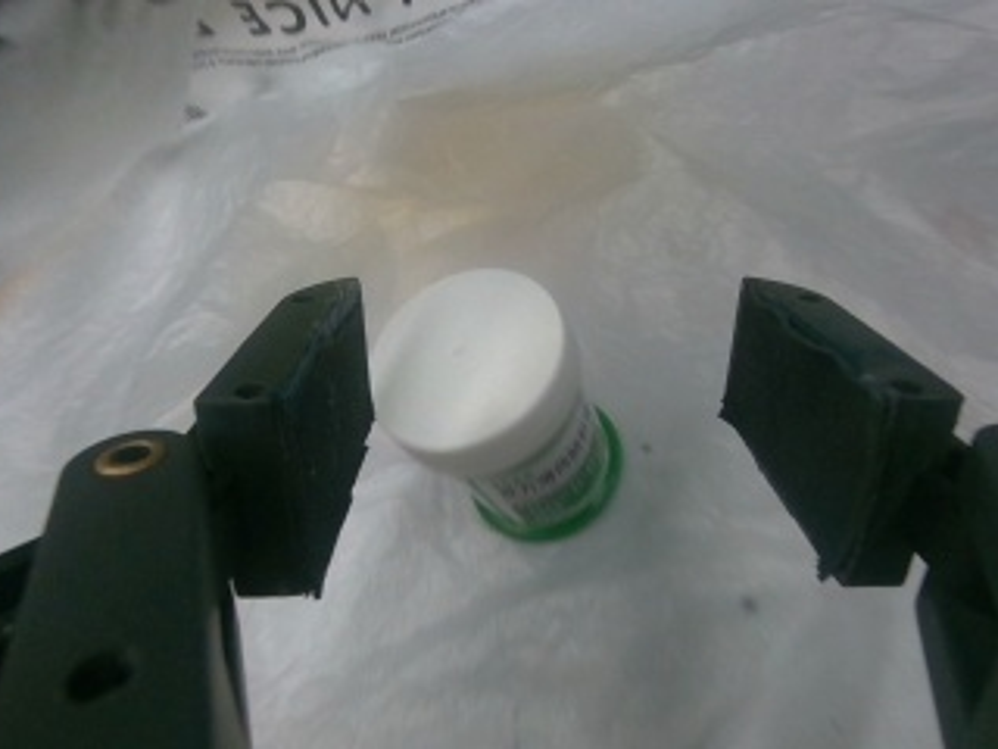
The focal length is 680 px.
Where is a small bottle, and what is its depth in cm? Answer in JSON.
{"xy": [484, 410], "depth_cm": 11.9}
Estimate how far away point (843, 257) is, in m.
0.173
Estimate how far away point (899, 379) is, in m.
0.078
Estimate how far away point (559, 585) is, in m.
0.154
